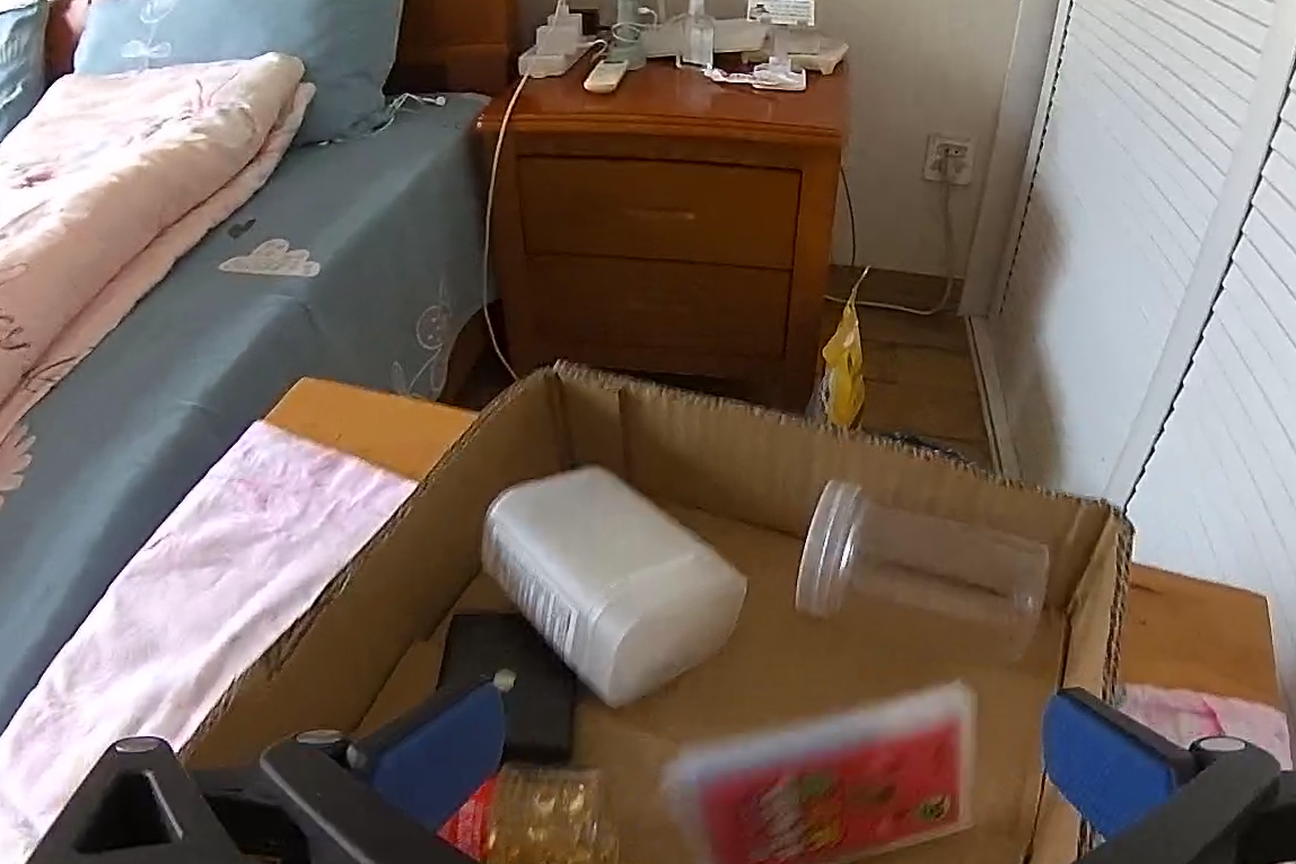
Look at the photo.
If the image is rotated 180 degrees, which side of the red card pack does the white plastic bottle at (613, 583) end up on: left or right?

right

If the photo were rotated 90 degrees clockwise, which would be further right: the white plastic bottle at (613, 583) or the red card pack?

the white plastic bottle

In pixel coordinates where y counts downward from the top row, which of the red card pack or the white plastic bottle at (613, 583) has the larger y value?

the red card pack

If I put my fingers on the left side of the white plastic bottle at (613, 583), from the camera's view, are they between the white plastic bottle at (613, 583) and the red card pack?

no

